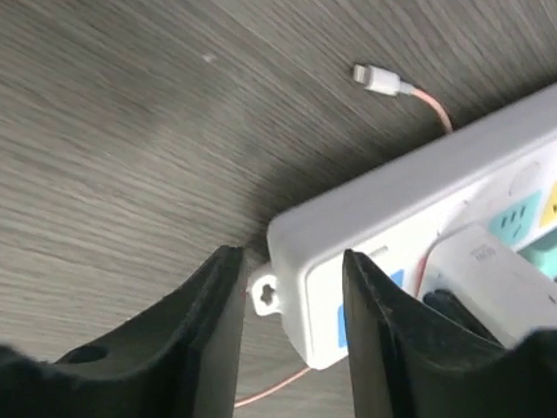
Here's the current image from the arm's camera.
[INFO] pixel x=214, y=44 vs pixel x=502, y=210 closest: pixel x=214, y=44
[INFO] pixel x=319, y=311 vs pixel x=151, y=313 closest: pixel x=151, y=313
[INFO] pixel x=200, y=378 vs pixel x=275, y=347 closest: pixel x=200, y=378
